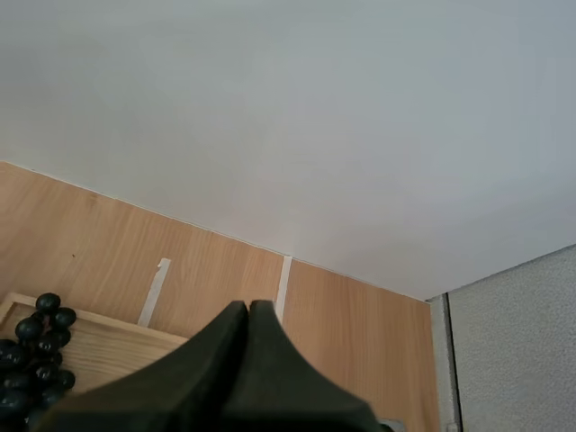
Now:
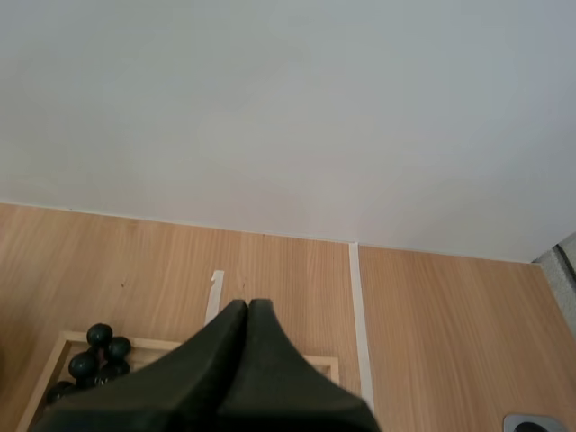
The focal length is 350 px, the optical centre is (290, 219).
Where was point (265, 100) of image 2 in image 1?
[242, 140]
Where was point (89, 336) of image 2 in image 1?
[39, 303]
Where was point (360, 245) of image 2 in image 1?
[294, 259]
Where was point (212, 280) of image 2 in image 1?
[159, 266]
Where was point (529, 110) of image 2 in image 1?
[443, 203]
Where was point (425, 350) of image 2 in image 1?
[322, 358]
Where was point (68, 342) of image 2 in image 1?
[15, 303]
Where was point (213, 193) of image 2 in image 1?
[176, 192]
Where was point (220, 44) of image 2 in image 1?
[215, 93]
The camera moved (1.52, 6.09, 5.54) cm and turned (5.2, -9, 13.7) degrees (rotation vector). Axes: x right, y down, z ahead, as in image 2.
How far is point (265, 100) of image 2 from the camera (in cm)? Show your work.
Same point in image 1: (242, 140)
Lens distortion: small
Corrected for the turn = (242, 140) rotated by (-5.2, 9, -13.7) degrees = (284, 180)
Disparity in y = 180 - 100 = 80 px
Pixels from centre = 180 - 219 = -39 px
Depth = (focal length * move down - pixels from centre * move ahead) / disparity = (350 * 6.09 - (-39) * 5.54) / 80 = (2131.5 - (-216.06)) / 80 = 2347.56 / 80 = 29.3 cm
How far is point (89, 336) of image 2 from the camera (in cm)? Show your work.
Same point in image 1: (39, 303)
Lens distortion: small
Corrected for the turn = (39, 303) rotated by (-5.2, 9, -13.7) degrees = (136, 376)
Disparity in x = 136 - 89 = 47 px
Pixels from centre = 136 - 290 = -154 px
Depth = (focal length * move right - pixels from centre * move ahead) / disparity = (350 * 1.52 - (-154) * 5.54) / 47 = (532 - (-853.16)) / 47 = 1385.16 / 47 = 29.5 cm
